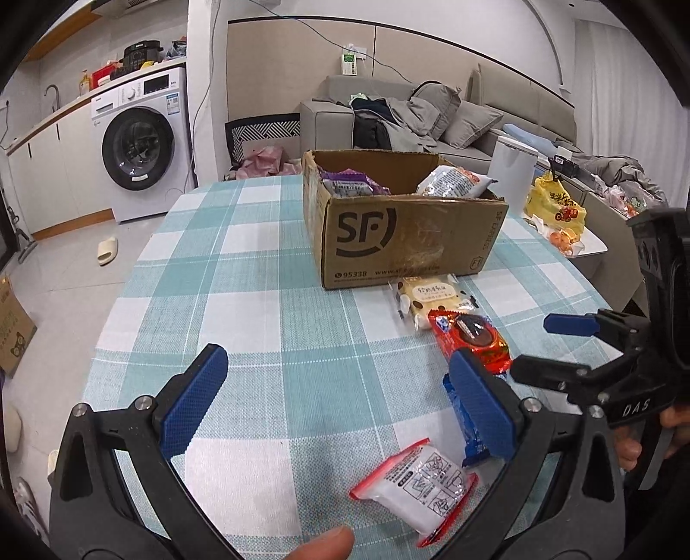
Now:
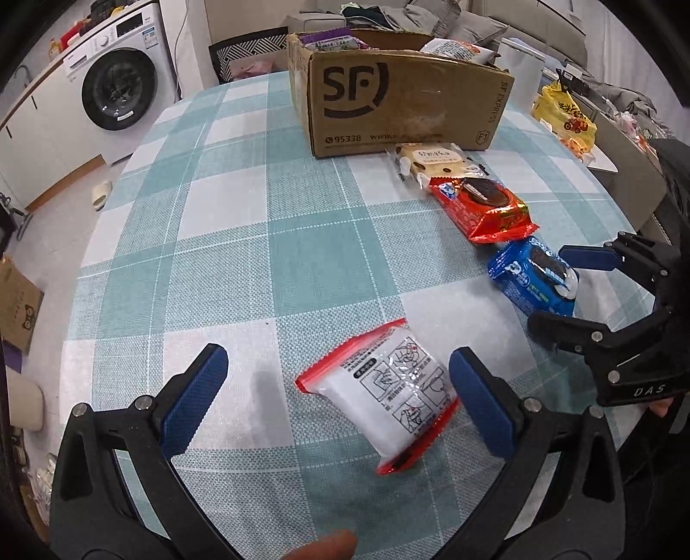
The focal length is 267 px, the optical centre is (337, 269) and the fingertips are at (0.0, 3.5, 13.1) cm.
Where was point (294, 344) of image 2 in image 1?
[304, 461]
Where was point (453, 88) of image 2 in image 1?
[452, 225]
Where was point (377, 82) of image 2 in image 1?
[385, 226]
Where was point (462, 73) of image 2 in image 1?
[461, 211]
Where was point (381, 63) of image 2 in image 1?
[390, 208]
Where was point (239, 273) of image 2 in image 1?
[256, 397]
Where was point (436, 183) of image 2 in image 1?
[433, 315]
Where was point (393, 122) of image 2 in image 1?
[397, 259]
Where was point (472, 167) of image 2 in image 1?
[464, 302]
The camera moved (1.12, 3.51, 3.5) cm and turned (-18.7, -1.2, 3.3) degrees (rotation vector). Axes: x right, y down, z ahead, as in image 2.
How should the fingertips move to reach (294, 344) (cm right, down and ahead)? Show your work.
Same point in image 1: (304, 461)
Lens distortion: too large to triangulate
Estimated depth ≈ 14.4 cm
Right of the camera ≈ -2.4 cm
Down from the camera ≈ 4.2 cm
From the fingertips = (right, down, depth) - fingertips = (-2.4, 4.2, 14.4) - (0.0, 3.5, 13.1) = (-2.4, 0.7, 1.3) cm
Is that point where the fingertips would close? maybe
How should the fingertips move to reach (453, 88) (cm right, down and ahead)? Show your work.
Same point in image 1: (452, 225)
Lens distortion: too large to triangulate
Estimated depth ≈ 18.1 cm
Right of the camera ≈ 10.5 cm
Down from the camera ≈ -16.3 cm
From the fingertips = (right, down, depth) - fingertips = (10.5, -16.3, 18.1) - (0.0, 3.5, 13.1) = (10.5, -19.8, 5.0) cm
Is that point where the fingertips would close? no
